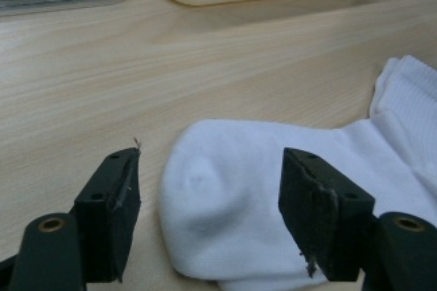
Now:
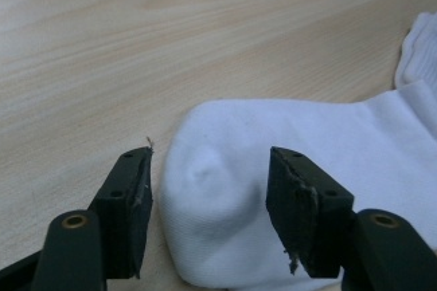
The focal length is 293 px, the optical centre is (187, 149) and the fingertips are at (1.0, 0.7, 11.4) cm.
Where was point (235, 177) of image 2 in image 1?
[226, 183]
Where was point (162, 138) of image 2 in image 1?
[162, 150]
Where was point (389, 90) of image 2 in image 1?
[363, 119]
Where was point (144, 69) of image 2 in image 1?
[149, 92]
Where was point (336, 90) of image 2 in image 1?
[318, 118]
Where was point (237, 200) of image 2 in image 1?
[227, 202]
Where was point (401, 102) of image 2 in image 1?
[373, 129]
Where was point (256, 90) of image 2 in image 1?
[246, 115]
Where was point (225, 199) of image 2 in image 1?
[216, 200]
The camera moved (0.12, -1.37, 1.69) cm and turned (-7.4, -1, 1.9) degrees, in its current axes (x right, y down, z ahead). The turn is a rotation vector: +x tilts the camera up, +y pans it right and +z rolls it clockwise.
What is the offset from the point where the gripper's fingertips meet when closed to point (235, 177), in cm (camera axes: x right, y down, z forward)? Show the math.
Match in image 1: (226, 183)
Lens distortion: small
Without the rotation = (226, 183) rotated by (7.4, 1, -1.9) degrees = (231, 144)
Shift in y = 144 - 177 = -33 px
Pixels from centre = 144 - 149 = -5 px
Depth = (focal length * move down - pixels from centre * move ahead) / shift = (293 * (-1.37) - (-5) * 1.69) / (-33) = (-401.41 - (-8.45)) / (-33) = -392.96 / (-33) = 11.9 cm
Right of the camera = (x - centre x) * depth / focal length = (235 - 187) * 11.9 / 293 = 1.9 cm
Down from the camera = (y - centre y) * depth / focal length = (177 - 149) * 11.9 / 293 = 1.1 cm
From the fingertips = (right, down, depth) - fingertips = (1.9, 1.1, 11.9) - (1.0, 0.7, 11.4) = (0.9, 0.4, 0.5) cm
If I closed now, would that point be between the fingertips? yes
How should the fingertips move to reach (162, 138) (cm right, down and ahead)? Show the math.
Match in image 1: (162, 150)
Lens distortion: small
Without the rotation = (162, 150) rotated by (7.4, 1, -1.9) degrees = (166, 113)
Shift in y = 113 - 138 = -25 px
Pixels from centre = 113 - 149 = -36 px
Depth = (focal length * move down - pixels from centre * move ahead) / shift = (293 * (-1.37) - (-36) * 1.69) / (-25) = (-401.41 - (-60.84)) / (-25) = -340.57 / (-25) = 13.6 cm
Right of the camera = (x - centre x) * depth / focal length = (162 - 187) * 13.6 / 293 = -1.2 cm
Down from the camera = (y - centre y) * depth / focal length = (138 - 149) * 13.6 / 293 = -0.5 cm
From the fingertips = (right, down, depth) - fingertips = (-1.2, -0.5, 13.6) - (1.0, 0.7, 11.4) = (-2.2, -1.2, 2.2) cm
If I closed now, would that point be between the fingertips? no
